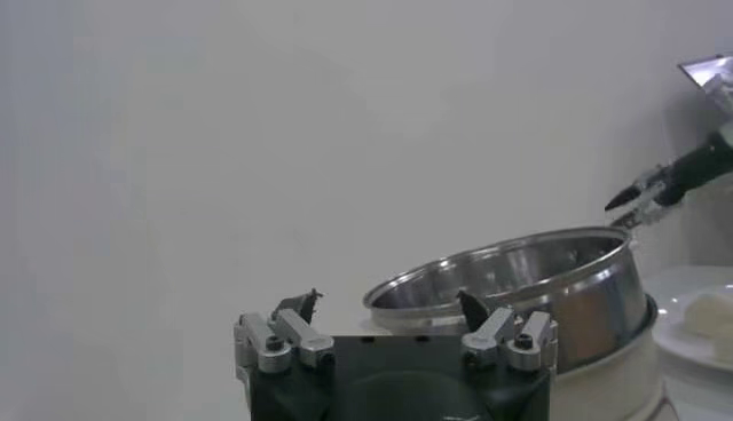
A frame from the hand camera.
<question>What is the depth value of the spot at pixel [175, 215]?</question>
<answer>The spot at pixel [175, 215] lies at roughly 0.624 metres from the camera.</answer>
<question>From this vantage point, how far off is the spot at pixel [226, 82]?</question>
<answer>Along the camera's viewing axis, the spot at pixel [226, 82] is 0.640 metres out.</answer>
<question>What's the camera depth reading for the spot at pixel [346, 246]?</question>
<answer>In camera coordinates, the spot at pixel [346, 246] has a depth of 0.702 metres.</answer>
<question>Calculate the distance from the spot at pixel [175, 215] to the spot at pixel [347, 44].</question>
<answer>From the spot at pixel [175, 215] to the spot at pixel [347, 44] it is 0.434 metres.</answer>
